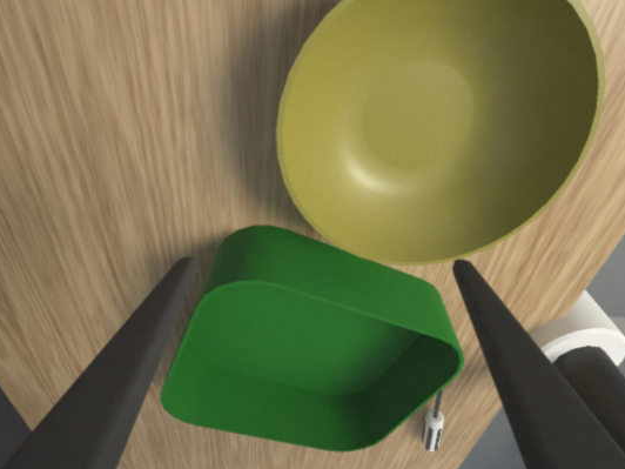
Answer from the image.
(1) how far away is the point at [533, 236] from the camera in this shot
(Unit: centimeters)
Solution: about 27 centimeters
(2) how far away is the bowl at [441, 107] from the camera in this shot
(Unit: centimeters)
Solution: about 21 centimeters
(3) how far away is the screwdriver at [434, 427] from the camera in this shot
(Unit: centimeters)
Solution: about 40 centimeters
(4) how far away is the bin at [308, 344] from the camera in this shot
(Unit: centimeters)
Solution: about 34 centimeters
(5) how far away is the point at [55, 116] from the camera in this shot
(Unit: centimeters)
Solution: about 22 centimeters
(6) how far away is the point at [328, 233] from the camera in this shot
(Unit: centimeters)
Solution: about 21 centimeters
